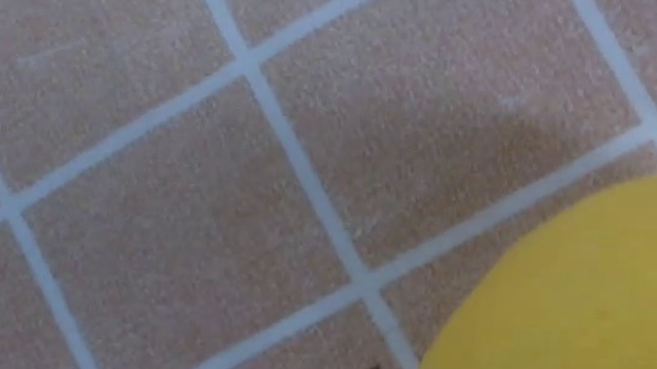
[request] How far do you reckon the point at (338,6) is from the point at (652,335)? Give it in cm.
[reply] around 9.3 cm
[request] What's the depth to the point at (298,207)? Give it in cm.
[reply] around 17.5 cm
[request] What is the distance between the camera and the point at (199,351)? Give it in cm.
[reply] around 18.0 cm
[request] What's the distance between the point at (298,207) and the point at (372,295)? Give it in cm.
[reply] around 1.8 cm
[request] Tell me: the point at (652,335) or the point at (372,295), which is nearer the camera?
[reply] the point at (652,335)
